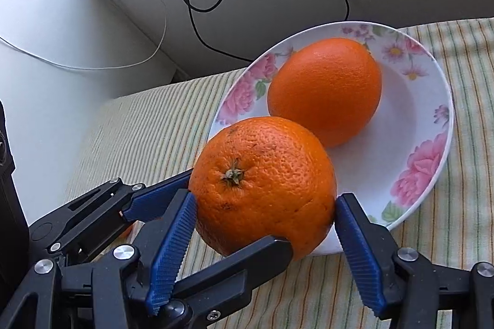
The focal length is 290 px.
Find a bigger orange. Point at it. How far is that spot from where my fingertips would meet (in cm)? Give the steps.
Where the fingertips would meet: pixel (264, 203), depth ≈ 12.9 cm
Bigger orange: pixel (264, 177), depth ≈ 10.9 cm
Ahead = object depth - fingertip depth = 10.9 - 12.9 = -2.0 cm
Right of the fingertips ≈ 0.0 cm
Down from the fingertips ≈ -1.6 cm
Straight-line distance = sqrt(ahead^2 + right^2 + down^2) = sqrt((-2.0)^2 + 0.0^2 + (-1.6)^2) = 2.6 cm
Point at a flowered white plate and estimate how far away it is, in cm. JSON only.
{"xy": [393, 163], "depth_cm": 16.1}
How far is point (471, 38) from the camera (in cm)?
17.6
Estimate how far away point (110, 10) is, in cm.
51.8
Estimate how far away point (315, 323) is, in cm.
14.3
